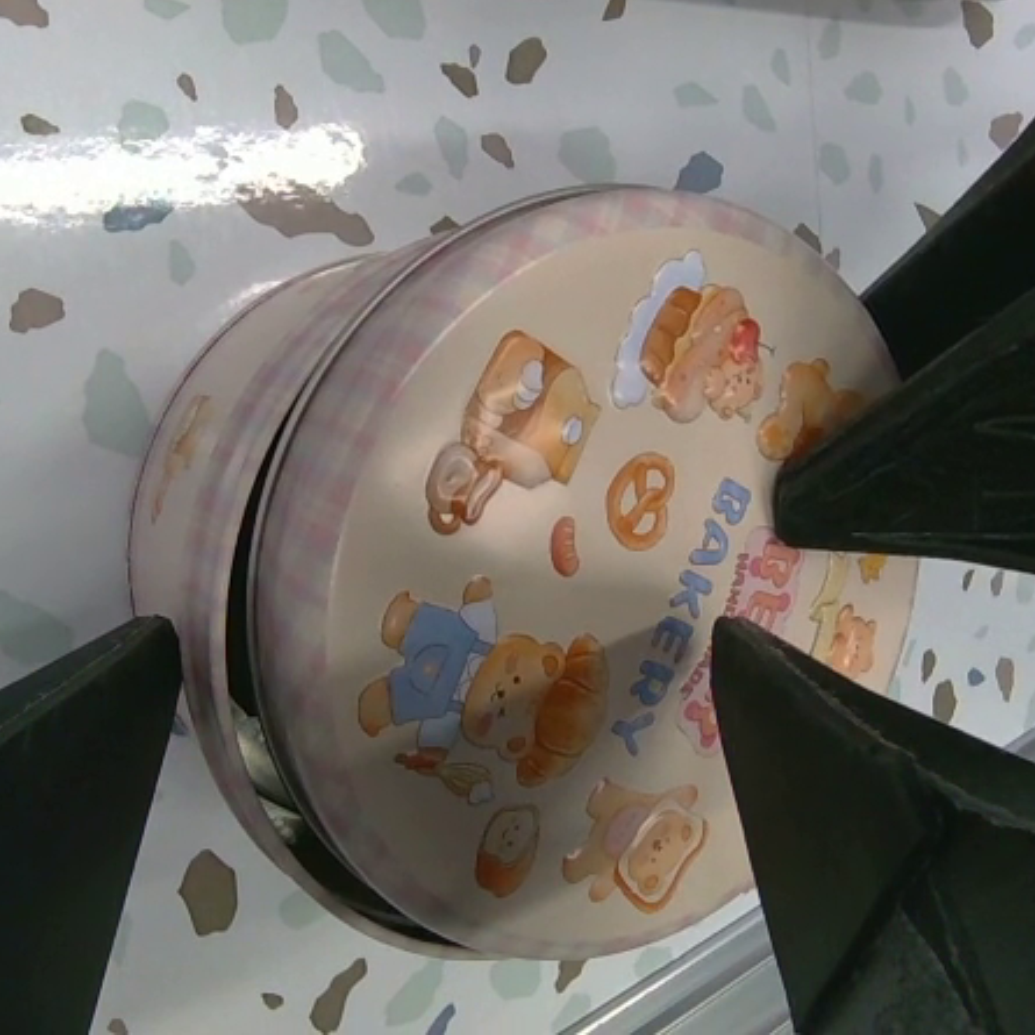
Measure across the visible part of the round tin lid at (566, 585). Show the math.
Physical size ≈ 12.4 cm
Edges: (366, 880), (800, 244)
Size in pixels = √((800 − 366)² + (880 − 244)²) = 770 px
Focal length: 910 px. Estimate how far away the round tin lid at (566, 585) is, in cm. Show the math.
Depth = focal length × physical size ÷ size in pixels = 910 × 12.4 ÷ 770 = 14.7 cm
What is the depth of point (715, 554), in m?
0.156
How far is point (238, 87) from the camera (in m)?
0.185
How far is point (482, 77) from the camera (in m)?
0.212
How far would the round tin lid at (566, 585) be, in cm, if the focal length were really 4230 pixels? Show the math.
Depth = focal length × physical size ÷ size in pixels = 4230 × 12.4 ÷ 770 = 68.1 cm
